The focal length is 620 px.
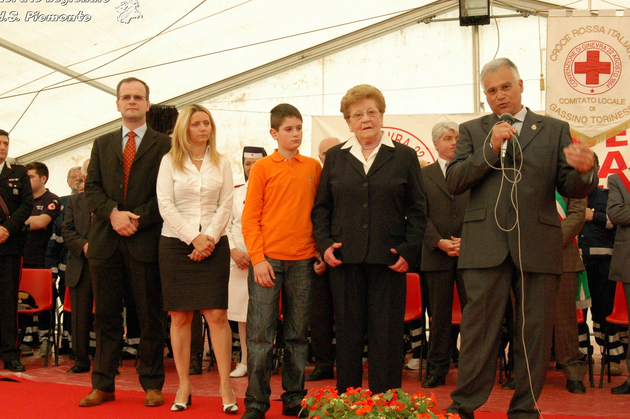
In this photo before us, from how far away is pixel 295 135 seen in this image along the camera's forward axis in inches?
136

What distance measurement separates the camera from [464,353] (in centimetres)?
318

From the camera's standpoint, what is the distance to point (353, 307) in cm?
327

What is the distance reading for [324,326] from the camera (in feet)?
17.0

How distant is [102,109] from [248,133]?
1888 mm

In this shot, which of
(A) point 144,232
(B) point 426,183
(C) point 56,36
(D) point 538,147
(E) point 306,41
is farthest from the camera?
(E) point 306,41

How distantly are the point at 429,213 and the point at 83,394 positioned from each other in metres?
2.85

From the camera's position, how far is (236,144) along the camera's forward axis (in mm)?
8333

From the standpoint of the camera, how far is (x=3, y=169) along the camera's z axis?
5464 millimetres

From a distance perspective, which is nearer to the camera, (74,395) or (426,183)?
(74,395)

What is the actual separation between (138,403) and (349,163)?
2.01 meters

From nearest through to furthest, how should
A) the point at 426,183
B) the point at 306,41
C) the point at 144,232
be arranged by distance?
the point at 144,232
the point at 426,183
the point at 306,41

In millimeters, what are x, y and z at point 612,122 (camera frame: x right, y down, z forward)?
(2567, -750, 5360)

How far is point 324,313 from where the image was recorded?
17.1 feet

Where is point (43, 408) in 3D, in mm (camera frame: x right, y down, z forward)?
(-1627, 1193, 3653)

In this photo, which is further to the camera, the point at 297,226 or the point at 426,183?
the point at 426,183

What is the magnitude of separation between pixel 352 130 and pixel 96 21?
148 inches

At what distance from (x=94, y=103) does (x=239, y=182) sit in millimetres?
2097

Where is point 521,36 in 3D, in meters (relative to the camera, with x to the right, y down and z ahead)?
(2.63, -2.21, 7.91)

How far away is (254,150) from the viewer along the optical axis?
551 centimetres

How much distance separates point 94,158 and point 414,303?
2.82 metres

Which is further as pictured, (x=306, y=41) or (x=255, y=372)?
(x=306, y=41)

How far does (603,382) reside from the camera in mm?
4806
